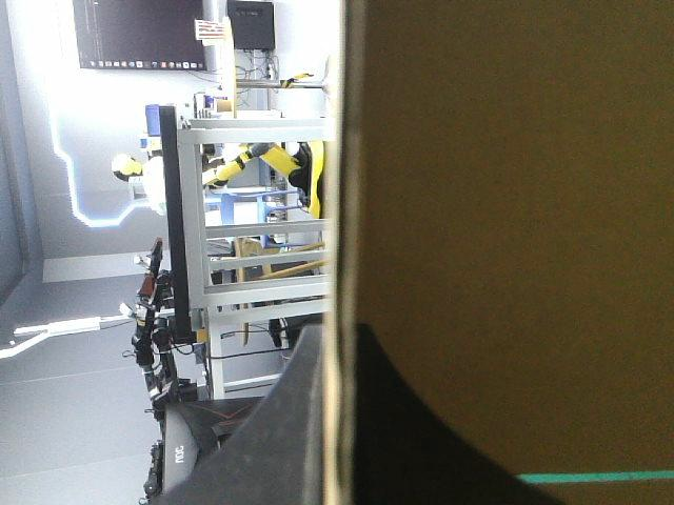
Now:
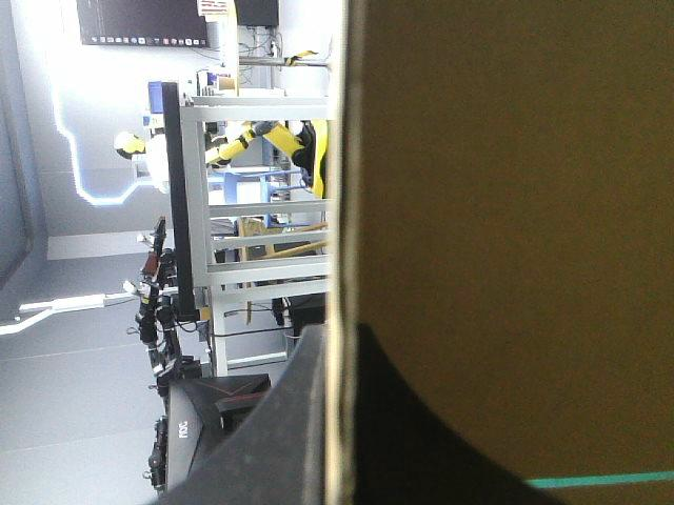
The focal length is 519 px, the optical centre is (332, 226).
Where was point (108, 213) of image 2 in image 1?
[105, 234]
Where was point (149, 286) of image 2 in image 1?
[145, 308]
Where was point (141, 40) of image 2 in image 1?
[139, 64]
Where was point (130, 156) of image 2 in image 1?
[127, 178]
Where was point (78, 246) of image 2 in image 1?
[74, 269]
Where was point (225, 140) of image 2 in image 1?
[222, 161]
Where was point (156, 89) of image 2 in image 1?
[153, 112]
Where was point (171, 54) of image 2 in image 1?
[168, 77]
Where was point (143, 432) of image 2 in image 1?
[140, 458]
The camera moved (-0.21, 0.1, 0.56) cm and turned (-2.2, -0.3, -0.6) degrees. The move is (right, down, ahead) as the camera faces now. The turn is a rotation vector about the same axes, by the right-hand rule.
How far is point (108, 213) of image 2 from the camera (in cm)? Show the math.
Match in image 1: (105, 234)
Lens distortion: small
With the camera's turn undone = (105, 234) rotated by (2.2, 0.3, 0.6) degrees = (108, 212)
Disparity in y = 212 - 213 = -1 px, too small to triangulate
Depth by eye ≈ 514.3 cm
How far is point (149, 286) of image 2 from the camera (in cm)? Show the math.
Match in image 1: (145, 308)
Lens distortion: small
With the camera's turn undone = (145, 308) rotated by (2.2, 0.3, 0.6) degrees = (148, 286)
Disparity in x = 148 - 149 = -1 px, too small to triangulate
Depth by eye ≈ 182.0 cm
